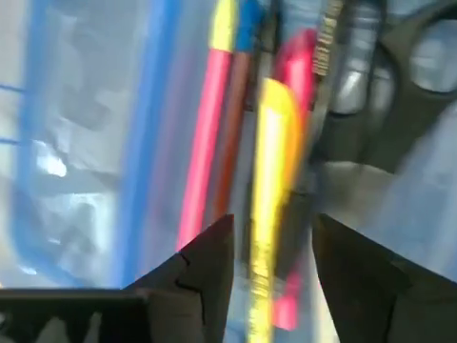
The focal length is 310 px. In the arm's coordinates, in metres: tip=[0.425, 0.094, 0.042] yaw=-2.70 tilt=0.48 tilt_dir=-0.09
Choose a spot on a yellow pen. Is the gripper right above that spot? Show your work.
Yellow pen: pixel (269, 163)
Where the gripper would land: (285, 216)
Error right in the image ≈ -0.006 m
Error up in the image ≈ 0.020 m
Image right, in the arm's axes = (cos(yaw), sin(yaw)) = (cos(-2.70), sin(-2.70)) = (-0.904, -0.427)
Image up, in the arm's axes = (-sin(yaw), cos(yaw)) = (0.427, -0.904)
Move = error right × image right + error up × image up = -0.006 × (-0.904, -0.427) + 0.020 × (0.427, -0.904) = (0.014, -0.016) m
Target = tip + move = (0.425, 0.094) + (0.014, -0.016) = (0.439, 0.078) m
Distance to move = √(0.014² + (-0.016)²) = 0.021 m
Lined up (within 0.02 m)? 0.021 ≥ 0.02, so no
